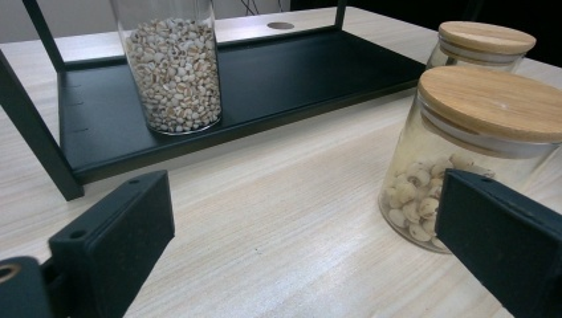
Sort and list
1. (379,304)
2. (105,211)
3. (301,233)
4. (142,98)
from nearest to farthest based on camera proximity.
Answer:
1. (105,211)
2. (379,304)
3. (301,233)
4. (142,98)

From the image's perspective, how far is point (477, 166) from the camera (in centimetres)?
13.2

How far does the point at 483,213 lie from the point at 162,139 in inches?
8.60

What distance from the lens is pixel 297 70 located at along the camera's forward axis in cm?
36.1

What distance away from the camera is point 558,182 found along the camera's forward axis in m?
0.231

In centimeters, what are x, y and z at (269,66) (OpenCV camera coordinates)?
(-1.4, -11.8, 36.7)

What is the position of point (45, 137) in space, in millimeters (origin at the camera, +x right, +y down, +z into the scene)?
(-135, -13, 164)

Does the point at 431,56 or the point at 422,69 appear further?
the point at 422,69

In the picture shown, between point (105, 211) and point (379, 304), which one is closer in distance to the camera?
point (105, 211)

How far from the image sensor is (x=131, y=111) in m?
0.266

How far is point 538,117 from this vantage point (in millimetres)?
121

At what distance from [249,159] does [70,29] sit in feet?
5.543

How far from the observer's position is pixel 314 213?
0.633 feet

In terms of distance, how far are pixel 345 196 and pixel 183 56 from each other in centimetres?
15.2

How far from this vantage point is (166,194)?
91mm

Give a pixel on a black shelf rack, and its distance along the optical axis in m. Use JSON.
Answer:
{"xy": [279, 76], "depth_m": 0.346}

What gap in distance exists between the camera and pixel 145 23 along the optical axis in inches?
7.33

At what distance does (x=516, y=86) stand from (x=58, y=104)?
34.8 cm
